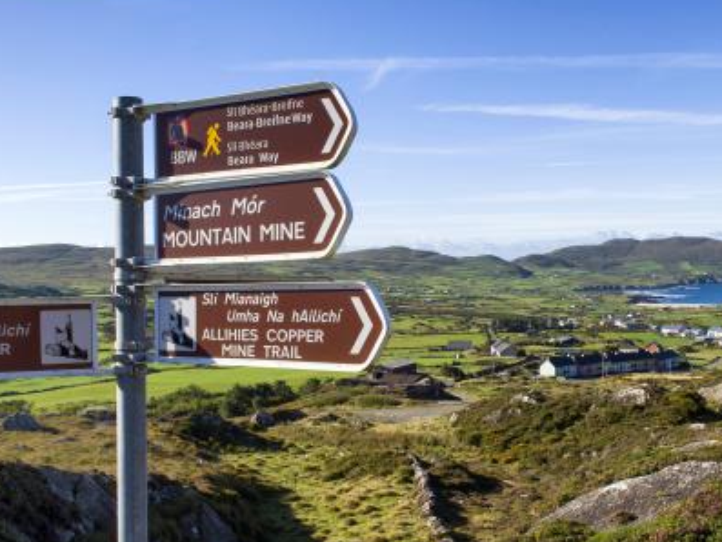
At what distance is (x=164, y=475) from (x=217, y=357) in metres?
27.7

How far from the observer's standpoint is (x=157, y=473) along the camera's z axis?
3057 cm

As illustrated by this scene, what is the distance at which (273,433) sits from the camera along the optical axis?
57586 mm

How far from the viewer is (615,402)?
44885 mm

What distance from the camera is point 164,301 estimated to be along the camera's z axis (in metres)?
4.99

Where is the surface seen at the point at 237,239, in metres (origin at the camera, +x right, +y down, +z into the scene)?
(-0.78, -0.20, 4.80)

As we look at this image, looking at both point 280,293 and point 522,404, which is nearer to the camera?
point 280,293

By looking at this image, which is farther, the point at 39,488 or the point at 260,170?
the point at 39,488

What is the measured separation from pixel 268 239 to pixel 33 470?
23385 mm

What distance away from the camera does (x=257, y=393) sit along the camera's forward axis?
7878cm

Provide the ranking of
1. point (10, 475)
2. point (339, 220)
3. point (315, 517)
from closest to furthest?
point (339, 220) → point (10, 475) → point (315, 517)

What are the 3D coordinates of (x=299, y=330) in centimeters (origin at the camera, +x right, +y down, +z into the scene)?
(-38, 37, 470)

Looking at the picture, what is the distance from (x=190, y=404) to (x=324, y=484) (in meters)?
36.4

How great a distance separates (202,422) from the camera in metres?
52.5

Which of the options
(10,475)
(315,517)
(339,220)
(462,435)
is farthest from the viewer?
(462,435)

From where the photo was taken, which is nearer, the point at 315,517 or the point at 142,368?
the point at 142,368

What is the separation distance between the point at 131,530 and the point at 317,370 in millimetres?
1449

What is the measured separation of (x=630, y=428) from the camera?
129 ft

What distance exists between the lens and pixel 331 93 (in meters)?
4.67

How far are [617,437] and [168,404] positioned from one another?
1887 inches

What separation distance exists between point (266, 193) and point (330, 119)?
24.1 inches

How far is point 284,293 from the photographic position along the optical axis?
471 centimetres

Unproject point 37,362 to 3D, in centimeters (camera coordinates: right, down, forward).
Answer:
(-212, 60, 500)
